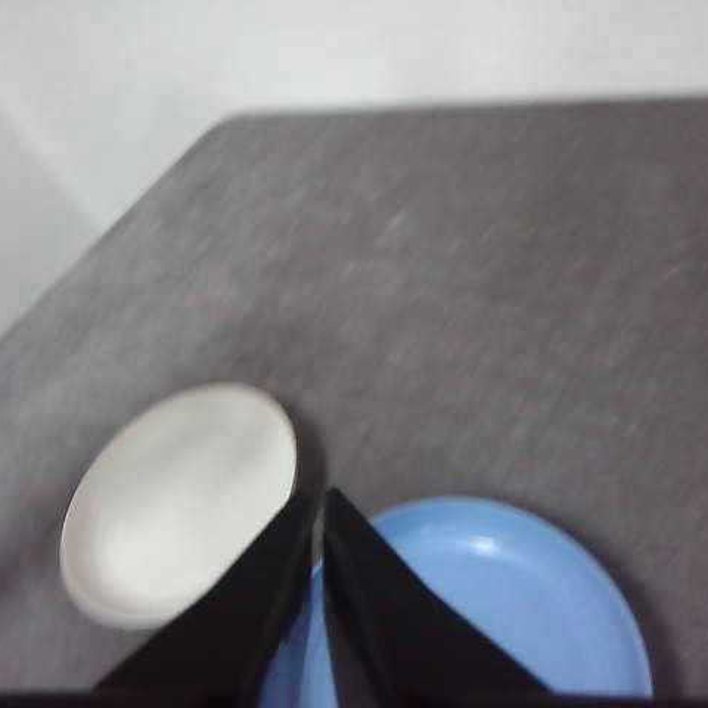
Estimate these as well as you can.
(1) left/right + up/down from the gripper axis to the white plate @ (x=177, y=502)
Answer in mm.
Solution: 108 mm left; 231 mm down
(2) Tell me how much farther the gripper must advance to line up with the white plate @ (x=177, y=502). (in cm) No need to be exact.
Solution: 35 cm
